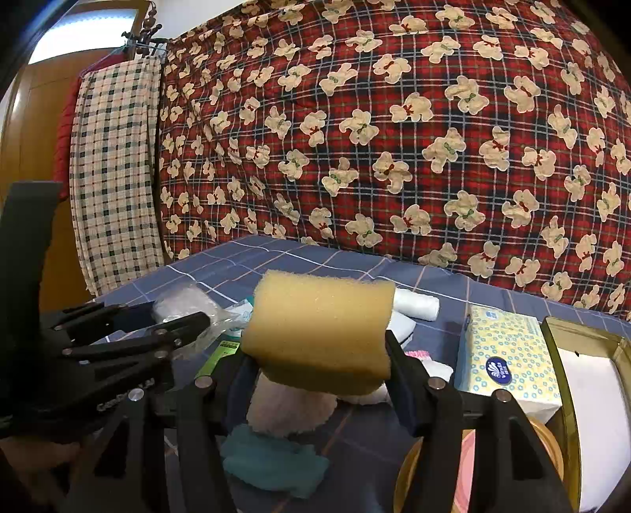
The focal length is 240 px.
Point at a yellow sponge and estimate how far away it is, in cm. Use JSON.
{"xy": [320, 336], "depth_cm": 9.3}
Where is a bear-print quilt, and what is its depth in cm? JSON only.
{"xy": [394, 138], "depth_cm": 35.7}
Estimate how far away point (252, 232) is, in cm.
66.5
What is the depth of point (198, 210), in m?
0.732
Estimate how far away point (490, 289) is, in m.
0.357
